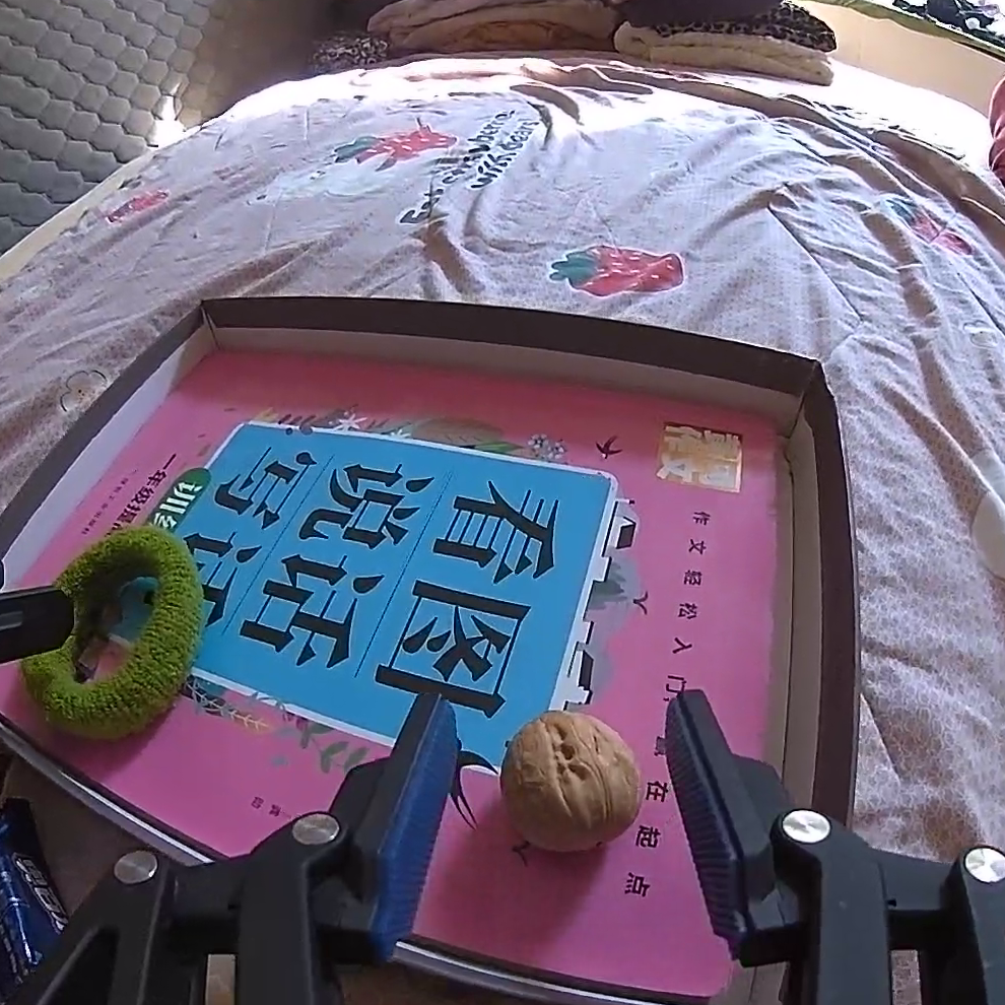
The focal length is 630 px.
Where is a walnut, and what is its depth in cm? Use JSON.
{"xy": [568, 780], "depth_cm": 12.7}
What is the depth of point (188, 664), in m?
0.165
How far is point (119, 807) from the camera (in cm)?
13.5
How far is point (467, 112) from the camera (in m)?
0.507
